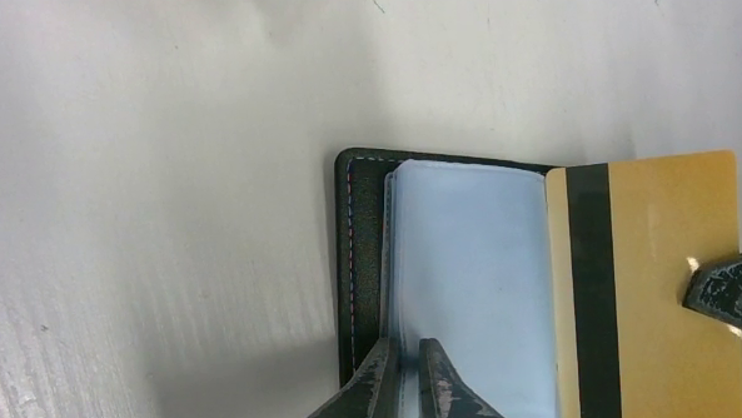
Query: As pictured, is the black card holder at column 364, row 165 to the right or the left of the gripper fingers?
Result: left
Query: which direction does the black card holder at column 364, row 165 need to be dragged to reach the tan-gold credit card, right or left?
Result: right
